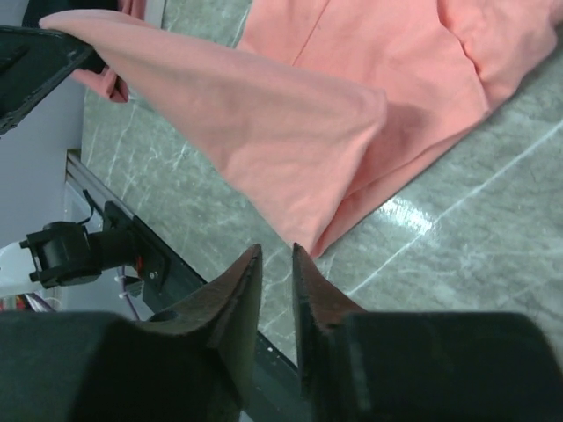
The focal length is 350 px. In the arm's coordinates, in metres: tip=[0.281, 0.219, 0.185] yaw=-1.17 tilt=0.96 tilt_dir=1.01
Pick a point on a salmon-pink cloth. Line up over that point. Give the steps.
Salmon-pink cloth: at (385, 114)
Where the gripper would land: (418, 209)
Offset right in the image ≈ -0.003 m
Offset up in the image ≈ 0.070 m
Image right, in the arm's axes = (cos(yaw), sin(yaw)) = (cos(-1.17), sin(-1.17)) = (0.390, -0.921)
Image up, in the arm's axes = (-sin(yaw), cos(yaw)) = (0.921, 0.390)
Move = offset right · image right + offset up · image up = -0.003 · (0.390, -0.921) + 0.070 · (0.921, 0.390) = (0.063, 0.030) m
New position = tip + move = (0.281, 0.219) + (0.063, 0.030) = (0.344, 0.249) m
Length of the move = √(0.063² + 0.030²) = 0.070 m
Already lined up (within 0.02 m)? 0.070 ≥ 0.02, so no
